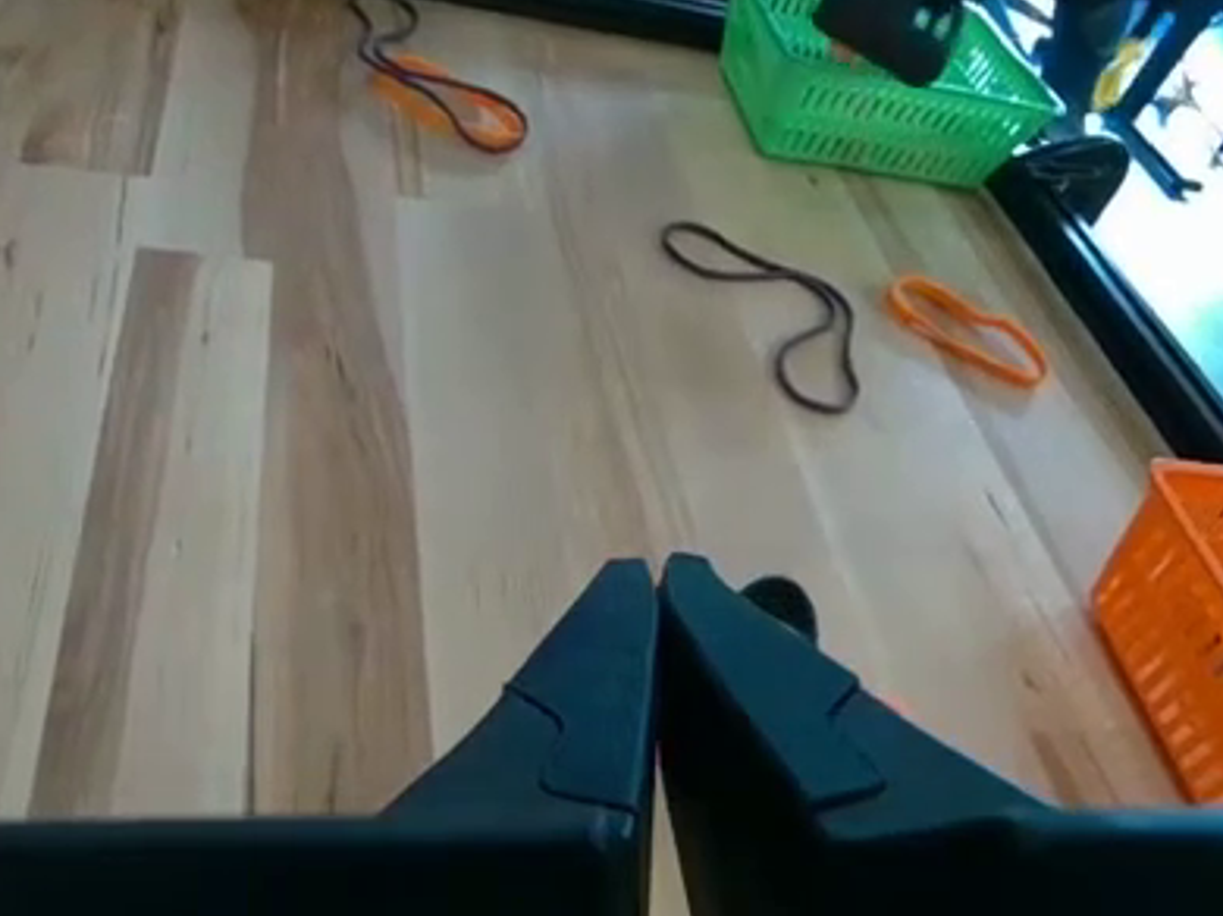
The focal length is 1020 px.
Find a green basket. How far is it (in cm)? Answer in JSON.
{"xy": [832, 114], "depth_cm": 47.6}
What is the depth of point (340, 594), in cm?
27.1
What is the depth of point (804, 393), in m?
0.380
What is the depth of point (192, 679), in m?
0.244
